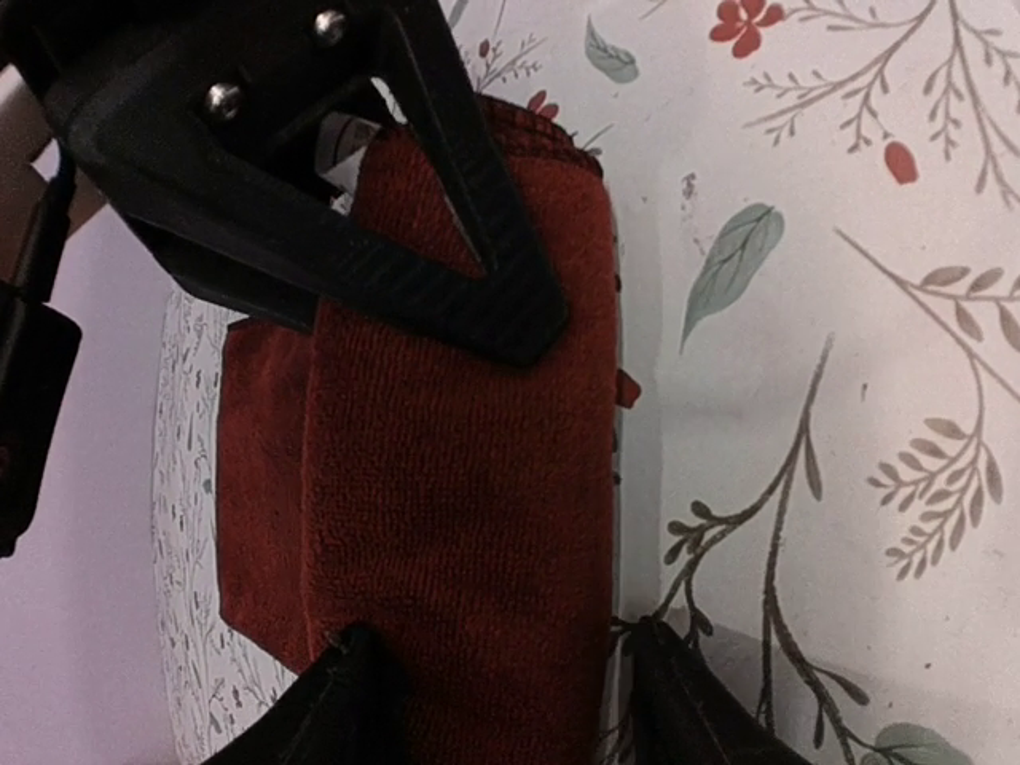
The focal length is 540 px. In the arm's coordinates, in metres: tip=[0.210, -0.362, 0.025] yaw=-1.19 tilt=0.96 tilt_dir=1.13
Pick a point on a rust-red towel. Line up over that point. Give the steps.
Rust-red towel: pixel (451, 518)
Going straight down, the gripper lands at: (507, 649)
Error right in the picture ≈ 0.001 m
Error up in the picture ≈ 0.025 m
Picture right, in the arm's axes = (cos(yaw), sin(yaw)) = (cos(-1.19), sin(-1.19)) = (0.372, -0.928)
Picture up, in the arm's axes = (-sin(yaw), cos(yaw)) = (0.928, 0.372)
Move = error right * picture right + error up * picture up = 0.001 * (0.372, -0.928) + 0.025 * (0.928, 0.372) = (0.024, 0.008) m
Target = tip + move = (0.210, -0.362) + (0.024, 0.008) = (0.234, -0.354) m
Length of the move = sqrt(0.024^2 + 0.008^2) = 0.025 m
Lined up already (within 0.02 m)? 0.025 >= 0.02, so no
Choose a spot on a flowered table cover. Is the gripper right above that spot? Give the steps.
Flowered table cover: pixel (808, 158)
Going straight down, the gripper lands at: (507, 649)
Error right in the picture ≈ 0.059 m
Error up in the picture ≈ 0.087 m
Picture right, in the arm's axes = (cos(yaw), sin(yaw)) = (cos(-1.19), sin(-1.19)) = (0.372, -0.928)
Picture up, in the arm's axes = (-sin(yaw), cos(yaw)) = (0.928, 0.372)
Move = error right * picture right + error up * picture up = 0.059 * (0.372, -0.928) + 0.087 * (0.928, 0.372) = (0.103, -0.022) m
Target = tip + move = (0.210, -0.362) + (0.103, -0.022) = (0.313, -0.384) m
Length of the move = sqrt(0.103^2 + (-0.022)^2) = 0.105 m
Lined up (within 0.02 m)? 0.105 >= 0.02, so no
